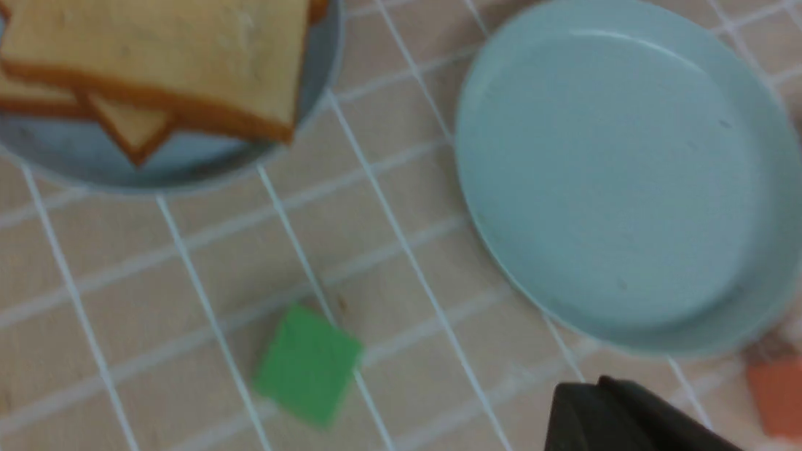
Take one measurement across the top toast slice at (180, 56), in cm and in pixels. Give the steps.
True span ≈ 12.8 cm
Opposite edges: (3, 39), (300, 69)
Span in pixels = √((300 - 3)² + (69 - 39)²) = 299 px
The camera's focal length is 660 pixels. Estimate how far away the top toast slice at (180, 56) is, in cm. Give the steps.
Depth = focal length × true span / span in pixels = 660 × 12.8 / 299 = 28.3 cm
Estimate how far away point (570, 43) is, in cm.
37.9
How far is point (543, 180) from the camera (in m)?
0.35
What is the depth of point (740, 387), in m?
0.33
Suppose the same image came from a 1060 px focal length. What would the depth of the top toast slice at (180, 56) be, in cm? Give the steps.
Depth = focal length × true span / span in pixels = 1060 × 12.8 / 299 = 45.4 cm
